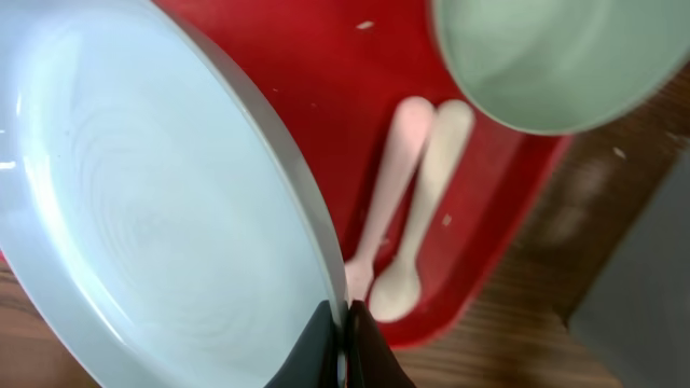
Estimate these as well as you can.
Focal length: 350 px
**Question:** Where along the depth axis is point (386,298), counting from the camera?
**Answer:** It's roughly 24.9 cm from the lens.

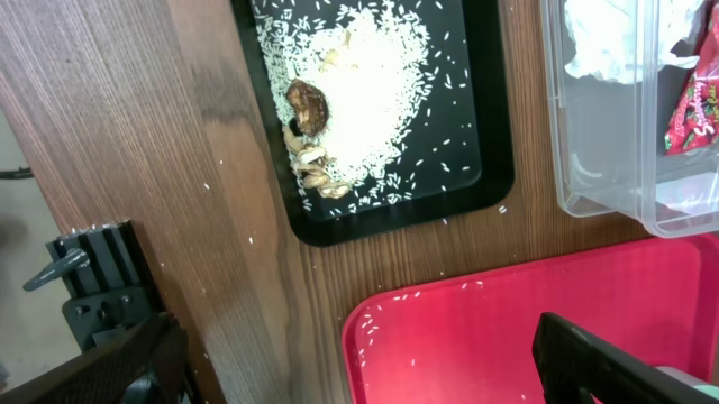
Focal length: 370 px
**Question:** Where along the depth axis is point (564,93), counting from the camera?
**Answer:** It's roughly 33.2 cm from the lens.

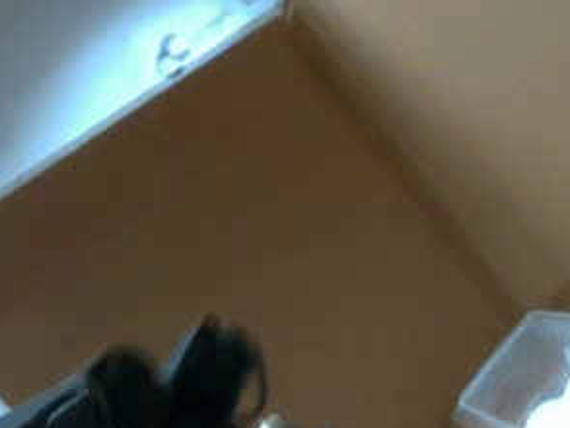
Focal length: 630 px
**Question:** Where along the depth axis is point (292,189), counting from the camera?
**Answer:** It's roughly 105.2 cm from the lens.

